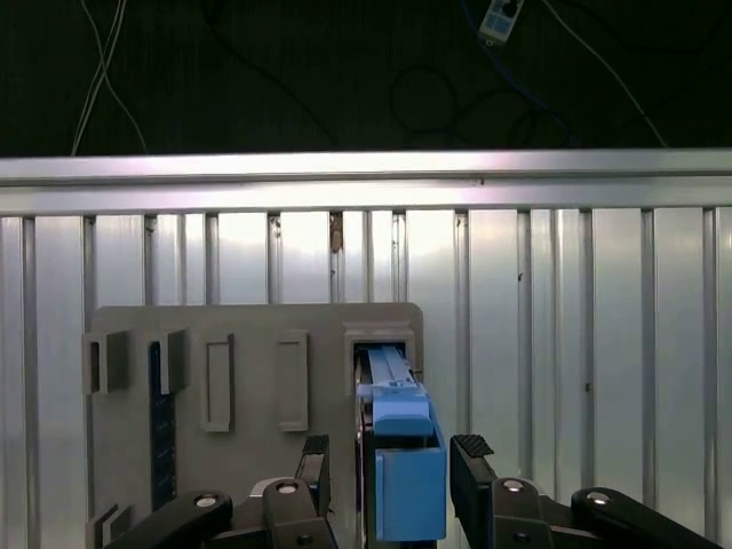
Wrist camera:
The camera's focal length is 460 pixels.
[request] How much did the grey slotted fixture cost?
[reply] Can't tell from the photo.
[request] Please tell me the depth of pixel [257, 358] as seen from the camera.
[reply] 280 mm
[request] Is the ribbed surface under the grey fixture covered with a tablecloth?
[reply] No, it's bare metal.
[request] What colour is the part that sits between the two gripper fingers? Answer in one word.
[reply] Blue
